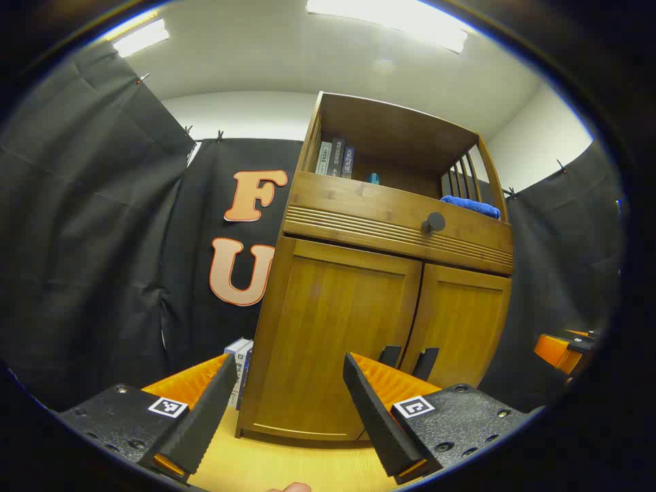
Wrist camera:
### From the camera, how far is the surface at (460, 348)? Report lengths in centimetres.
30 centimetres

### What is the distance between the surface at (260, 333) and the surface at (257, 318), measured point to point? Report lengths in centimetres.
56 centimetres

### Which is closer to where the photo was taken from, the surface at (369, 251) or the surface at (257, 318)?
the surface at (369, 251)

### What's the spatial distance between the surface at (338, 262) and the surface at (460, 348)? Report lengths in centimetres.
30 centimetres

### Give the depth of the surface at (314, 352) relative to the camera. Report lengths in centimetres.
32 centimetres

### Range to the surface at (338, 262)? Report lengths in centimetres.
35 centimetres

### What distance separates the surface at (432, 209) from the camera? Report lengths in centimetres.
37 centimetres

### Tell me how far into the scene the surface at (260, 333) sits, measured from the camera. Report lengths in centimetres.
32 centimetres

